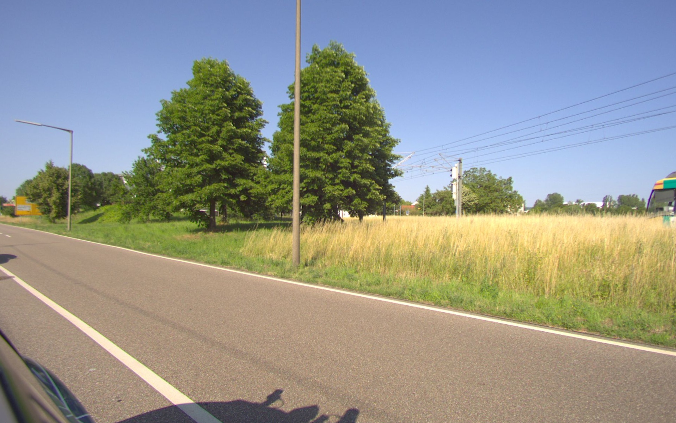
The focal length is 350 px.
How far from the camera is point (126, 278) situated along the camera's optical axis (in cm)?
863

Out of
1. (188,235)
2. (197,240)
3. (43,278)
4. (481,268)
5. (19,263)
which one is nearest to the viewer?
(481,268)

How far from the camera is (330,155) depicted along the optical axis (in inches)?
828

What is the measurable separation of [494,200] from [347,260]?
65.3 metres

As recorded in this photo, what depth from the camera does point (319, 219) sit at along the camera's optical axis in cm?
2007

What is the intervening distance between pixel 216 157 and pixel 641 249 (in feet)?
62.6

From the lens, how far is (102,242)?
20589 mm

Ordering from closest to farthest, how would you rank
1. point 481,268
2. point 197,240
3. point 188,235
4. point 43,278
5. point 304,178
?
point 481,268, point 43,278, point 304,178, point 197,240, point 188,235

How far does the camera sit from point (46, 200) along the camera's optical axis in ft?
177

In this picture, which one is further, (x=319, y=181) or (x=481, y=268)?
(x=319, y=181)

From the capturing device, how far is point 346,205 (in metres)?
20.0

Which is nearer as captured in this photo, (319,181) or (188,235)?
(319,181)

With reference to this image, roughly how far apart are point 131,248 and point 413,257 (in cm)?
1465

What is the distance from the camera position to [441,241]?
10581mm

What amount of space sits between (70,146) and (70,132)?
46.9 inches

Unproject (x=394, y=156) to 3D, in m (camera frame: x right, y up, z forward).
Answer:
(4.39, 4.13, 27.38)

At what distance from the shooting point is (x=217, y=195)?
62.5ft

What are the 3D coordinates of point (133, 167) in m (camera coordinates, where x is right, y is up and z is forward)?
(-30.11, 6.27, 51.26)

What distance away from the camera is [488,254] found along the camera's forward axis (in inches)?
325

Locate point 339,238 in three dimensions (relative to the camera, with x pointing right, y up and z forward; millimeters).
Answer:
(69, -920, 12491)

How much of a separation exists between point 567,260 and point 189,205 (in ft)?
58.8

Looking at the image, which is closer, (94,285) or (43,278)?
(94,285)

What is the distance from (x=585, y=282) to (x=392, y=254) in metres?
4.12
